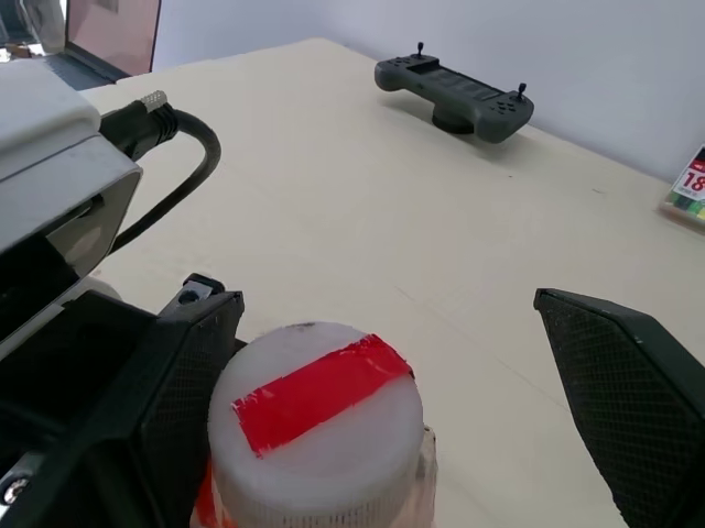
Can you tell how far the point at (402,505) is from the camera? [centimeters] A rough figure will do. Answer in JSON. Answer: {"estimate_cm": 8}
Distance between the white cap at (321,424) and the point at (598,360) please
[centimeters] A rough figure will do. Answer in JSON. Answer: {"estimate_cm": 5}
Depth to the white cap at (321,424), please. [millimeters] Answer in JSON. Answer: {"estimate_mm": 78}
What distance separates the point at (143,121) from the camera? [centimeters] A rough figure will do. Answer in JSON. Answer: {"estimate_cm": 10}
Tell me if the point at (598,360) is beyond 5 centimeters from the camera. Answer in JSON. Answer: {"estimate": true}
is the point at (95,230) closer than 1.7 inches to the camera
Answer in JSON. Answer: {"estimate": false}
